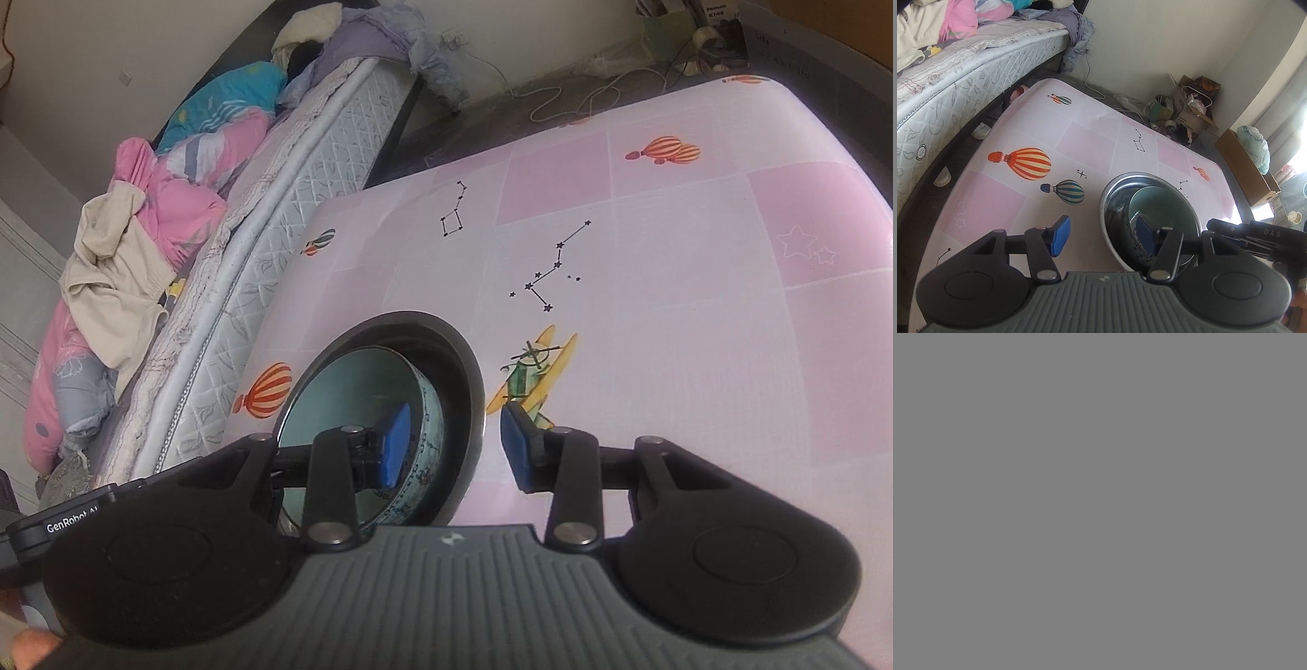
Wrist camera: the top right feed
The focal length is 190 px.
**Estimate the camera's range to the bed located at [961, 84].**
38.9 centimetres

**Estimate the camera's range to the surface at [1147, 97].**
168.9 centimetres

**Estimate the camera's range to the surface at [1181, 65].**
141.5 centimetres

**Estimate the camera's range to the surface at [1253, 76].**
96.0 centimetres

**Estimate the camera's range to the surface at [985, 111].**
60.7 centimetres

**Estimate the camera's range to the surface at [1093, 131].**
38.8 centimetres

